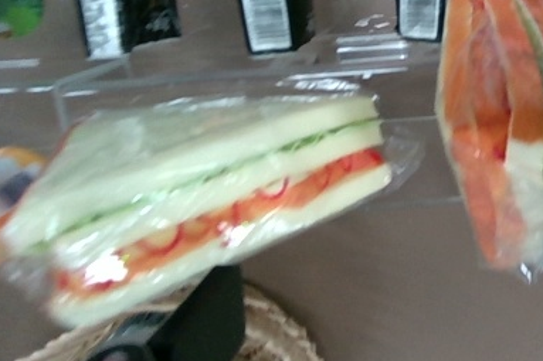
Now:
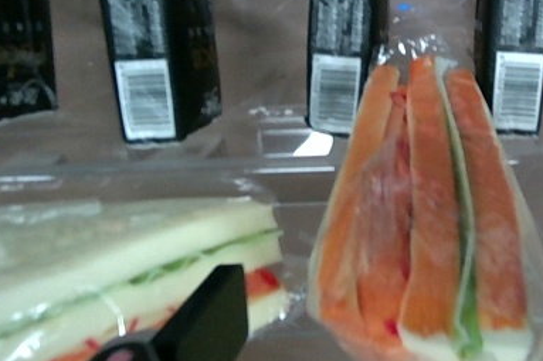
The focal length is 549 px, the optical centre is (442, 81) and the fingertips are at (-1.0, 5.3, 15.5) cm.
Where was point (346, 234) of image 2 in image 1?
[459, 89]
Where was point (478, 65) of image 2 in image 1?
out of view
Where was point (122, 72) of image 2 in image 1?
out of view
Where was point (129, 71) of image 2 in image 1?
out of view
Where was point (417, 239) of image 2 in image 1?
[512, 88]
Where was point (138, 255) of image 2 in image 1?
[285, 129]
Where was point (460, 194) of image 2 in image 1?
[540, 56]
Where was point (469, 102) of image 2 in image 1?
[536, 0]
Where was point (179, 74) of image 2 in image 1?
out of view
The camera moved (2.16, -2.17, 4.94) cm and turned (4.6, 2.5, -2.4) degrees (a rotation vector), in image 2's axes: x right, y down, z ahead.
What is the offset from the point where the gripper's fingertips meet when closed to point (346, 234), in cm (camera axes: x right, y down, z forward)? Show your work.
Same point in image 1: (459, 89)
Lens distortion: small
With the camera's turn undone = (459, 89) rotated by (-4.6, -2.5, 2.4) degrees = (434, 133)
Disparity in y = 133 - 234 = -101 px
Pixels from centre = 133 - 81 = 52 px
Depth = (focal length × move down - pixels from centre × move ahead) / disparity = (549 × (-2.17) - 52 × 4.94) / (-101) = (-1191.33 - 256.88) / (-101) = -1448.21 / (-101) = 14.3 cm
Right of the camera = (x - centre x) × depth / focal length = (346 - 442) × 14.3 / 549 = -2.5 cm
Down from the camera = (y - centre y) × depth / focal length = (234 - 81) × 14.3 / 549 = 4.0 cm
From the fingertips = (right, down, depth) - fingertips = (-2.5, 4.0, 14.3) - (-1.0, 5.3, 15.5) = (-1.5, -1.3, -1.2) cm
Is that point where the fingertips would close? maybe
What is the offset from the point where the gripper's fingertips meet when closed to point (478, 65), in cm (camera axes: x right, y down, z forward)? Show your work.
Same point in image 1: out of view, so can't triangulate
Estimated depth ≈ 24.1 cm
Right of the camera = (x - centre x) × depth / focal length = (478 - 442) × 24.1 / 549 = 1.6 cm
Down from the camera = (y - centre y) × depth / focal length = (65 - 81) × 24.1 / 549 = -0.7 cm
From the fingertips = (right, down, depth) - fingertips = (1.6, -0.7, 24.1) - (-1.0, 5.3, 15.5) = (2.6, -6.0, 8.6) cm
Is that point where the fingertips would close? no
